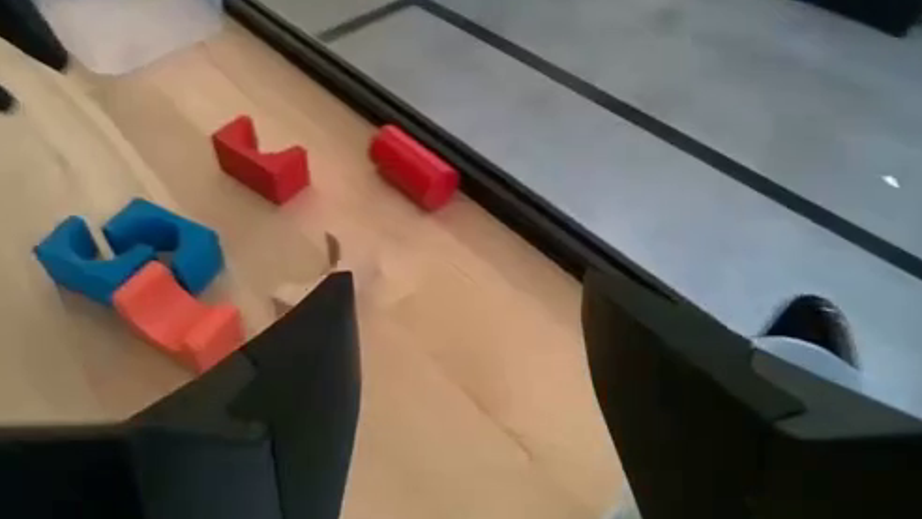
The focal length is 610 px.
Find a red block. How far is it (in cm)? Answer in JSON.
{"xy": [272, 171], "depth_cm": 37.9}
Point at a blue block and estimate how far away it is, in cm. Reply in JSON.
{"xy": [147, 225], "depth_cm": 35.2}
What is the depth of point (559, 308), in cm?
34.4
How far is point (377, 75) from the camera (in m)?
1.997
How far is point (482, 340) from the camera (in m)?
0.330
